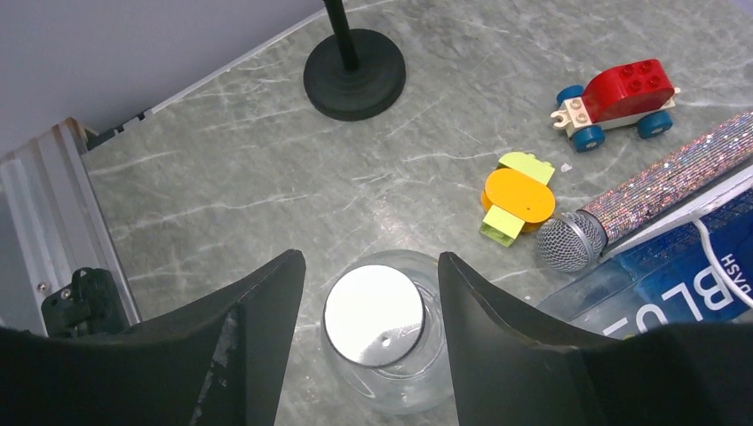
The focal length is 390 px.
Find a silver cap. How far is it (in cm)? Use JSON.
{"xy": [372, 321], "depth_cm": 12.1}
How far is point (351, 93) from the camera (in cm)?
41.5
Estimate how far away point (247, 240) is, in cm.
39.2
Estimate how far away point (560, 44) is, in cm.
42.5
